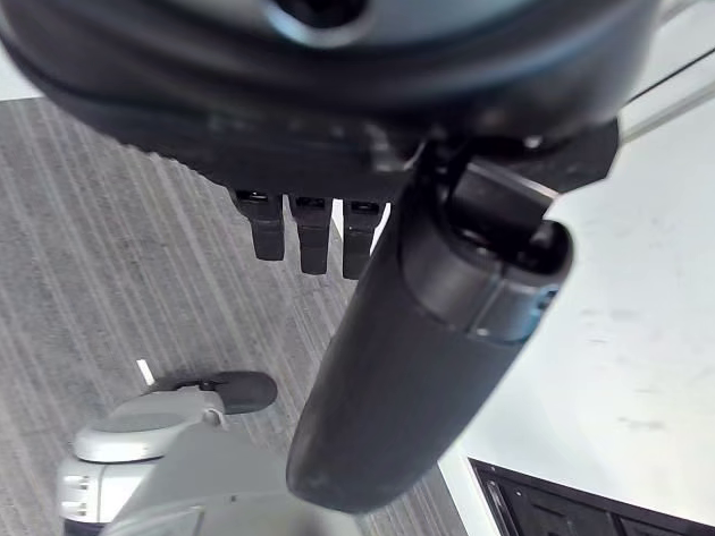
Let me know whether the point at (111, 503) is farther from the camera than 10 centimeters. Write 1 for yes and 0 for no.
1
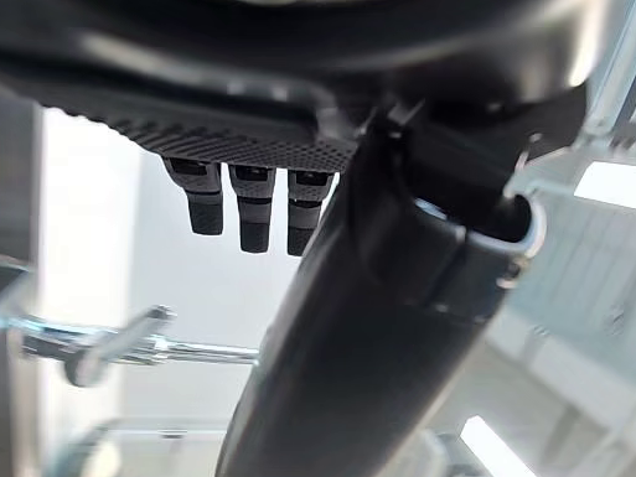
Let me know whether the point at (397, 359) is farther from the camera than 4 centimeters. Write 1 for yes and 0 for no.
1
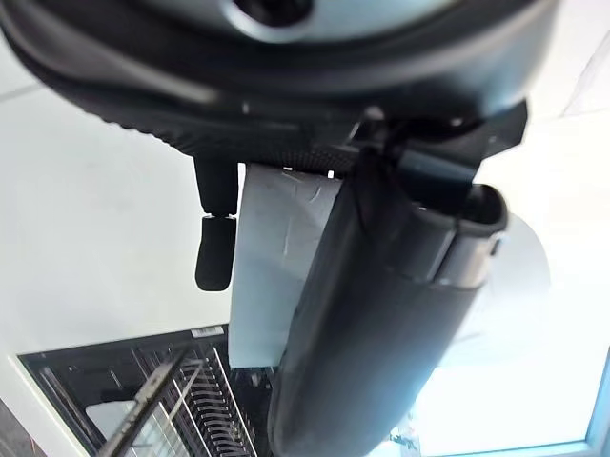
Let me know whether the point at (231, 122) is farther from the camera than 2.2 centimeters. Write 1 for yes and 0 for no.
1
